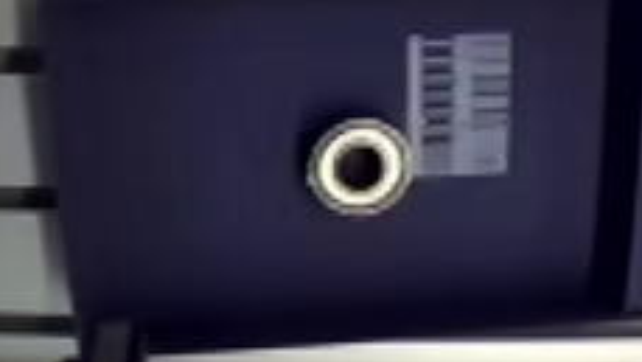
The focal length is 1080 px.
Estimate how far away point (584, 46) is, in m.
0.35
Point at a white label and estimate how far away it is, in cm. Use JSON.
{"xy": [452, 65], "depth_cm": 35.4}
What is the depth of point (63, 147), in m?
0.34
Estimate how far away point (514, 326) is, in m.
0.38
